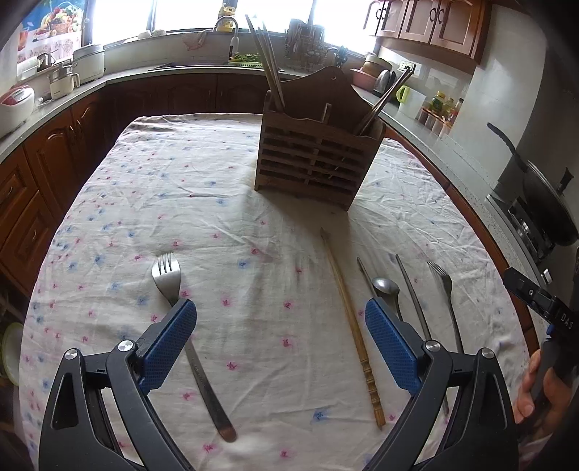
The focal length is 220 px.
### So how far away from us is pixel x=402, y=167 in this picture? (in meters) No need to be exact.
Approximately 0.49 meters

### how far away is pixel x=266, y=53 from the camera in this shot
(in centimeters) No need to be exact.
Approximately 17 centimeters

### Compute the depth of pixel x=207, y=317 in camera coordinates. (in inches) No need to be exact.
Approximately 7 inches

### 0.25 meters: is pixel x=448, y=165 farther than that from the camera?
Yes

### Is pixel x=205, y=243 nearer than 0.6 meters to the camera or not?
Yes

